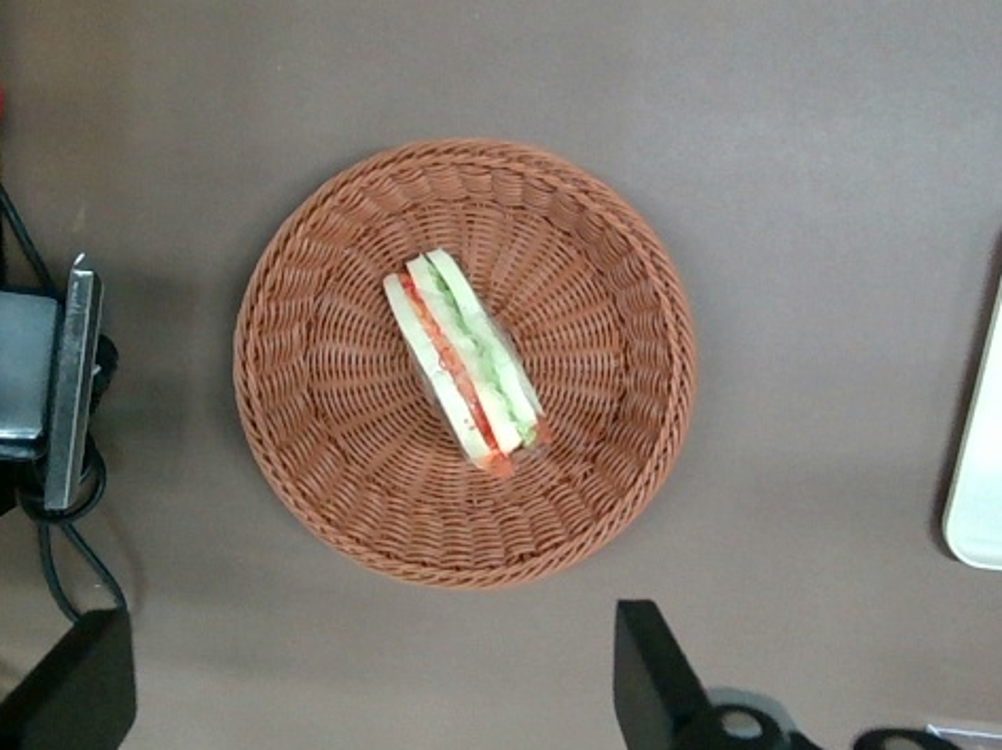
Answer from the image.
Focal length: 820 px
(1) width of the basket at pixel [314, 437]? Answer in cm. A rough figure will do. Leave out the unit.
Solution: 29
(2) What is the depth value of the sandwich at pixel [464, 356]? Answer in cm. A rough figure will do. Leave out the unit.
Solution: 48
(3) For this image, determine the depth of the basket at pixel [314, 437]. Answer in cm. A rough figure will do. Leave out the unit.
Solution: 57
